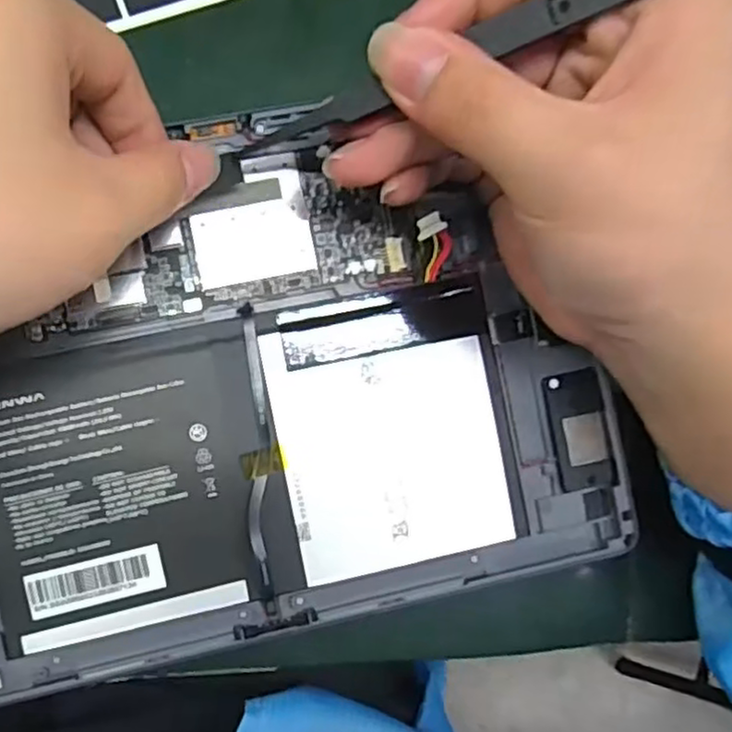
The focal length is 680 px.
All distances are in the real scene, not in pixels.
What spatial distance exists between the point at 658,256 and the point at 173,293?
0.440 feet

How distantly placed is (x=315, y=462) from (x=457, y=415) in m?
0.052

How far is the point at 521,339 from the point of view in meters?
0.251

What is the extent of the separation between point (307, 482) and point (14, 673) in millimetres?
113

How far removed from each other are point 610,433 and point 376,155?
0.413 feet

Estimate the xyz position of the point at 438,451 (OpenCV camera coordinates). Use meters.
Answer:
(0.022, 0.030, 0.237)

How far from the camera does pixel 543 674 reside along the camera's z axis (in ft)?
3.503

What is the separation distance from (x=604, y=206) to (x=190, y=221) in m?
0.117

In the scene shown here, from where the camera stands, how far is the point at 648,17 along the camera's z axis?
0.187 metres

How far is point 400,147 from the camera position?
0.204m

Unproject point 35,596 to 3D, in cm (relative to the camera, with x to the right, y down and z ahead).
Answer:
(-10.3, 7.3, 19.2)

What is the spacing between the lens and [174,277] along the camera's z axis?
0.215 meters

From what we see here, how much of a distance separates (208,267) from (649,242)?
0.122 m

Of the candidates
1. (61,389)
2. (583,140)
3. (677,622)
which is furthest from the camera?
(677,622)

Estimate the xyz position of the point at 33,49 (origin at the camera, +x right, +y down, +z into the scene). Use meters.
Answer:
(-0.072, -0.068, 0.141)

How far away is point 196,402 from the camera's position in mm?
213

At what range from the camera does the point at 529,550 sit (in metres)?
0.244

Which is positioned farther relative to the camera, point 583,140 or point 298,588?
point 298,588

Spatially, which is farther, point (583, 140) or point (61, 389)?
point (61, 389)

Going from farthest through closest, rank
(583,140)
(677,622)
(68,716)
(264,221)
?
(68,716) → (677,622) → (264,221) → (583,140)

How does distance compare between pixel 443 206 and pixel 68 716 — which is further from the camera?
pixel 68 716

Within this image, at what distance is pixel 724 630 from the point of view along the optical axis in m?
0.262

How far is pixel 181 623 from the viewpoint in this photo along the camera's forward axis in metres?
0.206
